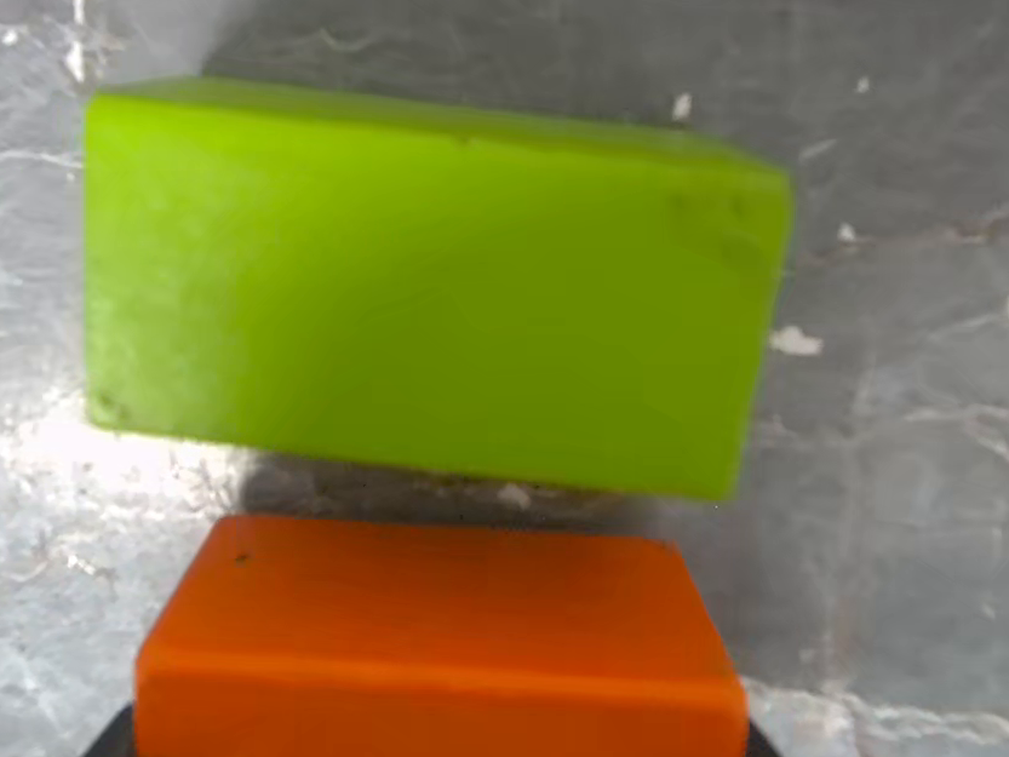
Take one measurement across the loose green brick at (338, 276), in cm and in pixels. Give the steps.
Physical size ≈ 5.9 cm
Edge pixels: (85, 248), (771, 326)
Size in the image = √((771 - 85)² + (326 - 248)²) = 690 px
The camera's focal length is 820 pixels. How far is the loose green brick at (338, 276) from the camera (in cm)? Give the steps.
Distance from the camera = focal length × physical size / size in the image = 820 × 5.9 / 690 = 7.0 cm
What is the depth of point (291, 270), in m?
0.070
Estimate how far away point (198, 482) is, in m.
0.109
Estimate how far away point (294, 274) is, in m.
0.070
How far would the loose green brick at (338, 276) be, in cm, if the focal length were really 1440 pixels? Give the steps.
Distance from the camera = focal length × physical size / size in the image = 1440 × 5.9 / 690 = 12.3 cm
